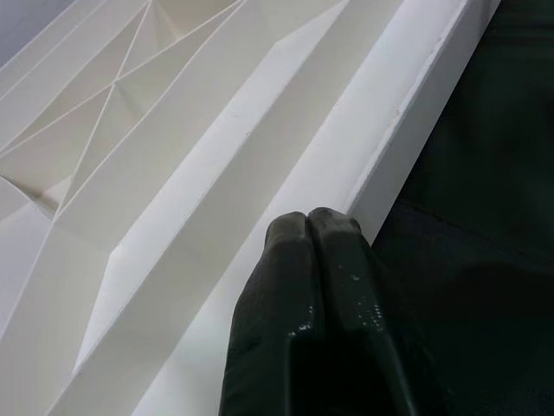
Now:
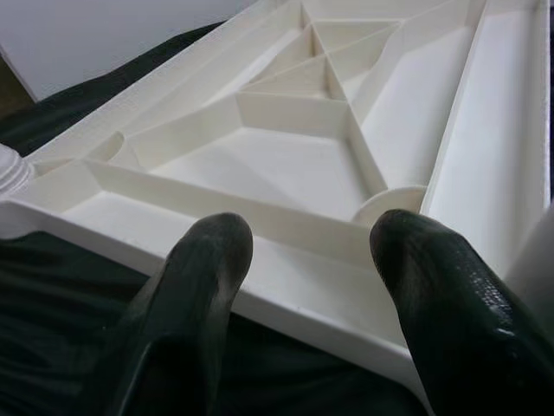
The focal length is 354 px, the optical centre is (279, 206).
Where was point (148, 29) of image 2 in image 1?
out of view
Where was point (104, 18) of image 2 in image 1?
out of view
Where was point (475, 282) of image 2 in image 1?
on the gripper
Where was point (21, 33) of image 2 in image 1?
out of view
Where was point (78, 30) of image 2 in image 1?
out of view
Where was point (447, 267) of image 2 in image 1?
on the gripper
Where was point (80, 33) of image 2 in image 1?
out of view
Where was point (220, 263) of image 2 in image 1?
on the gripper
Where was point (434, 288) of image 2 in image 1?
on the gripper
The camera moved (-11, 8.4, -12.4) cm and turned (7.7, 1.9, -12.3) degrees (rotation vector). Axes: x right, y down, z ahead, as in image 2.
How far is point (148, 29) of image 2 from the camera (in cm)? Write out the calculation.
Same point in image 1: out of view, so can't triangulate
Estimated depth ≈ 43.8 cm
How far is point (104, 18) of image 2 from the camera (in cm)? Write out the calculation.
Same point in image 1: out of view, so can't triangulate
Estimated depth ≈ 41.0 cm
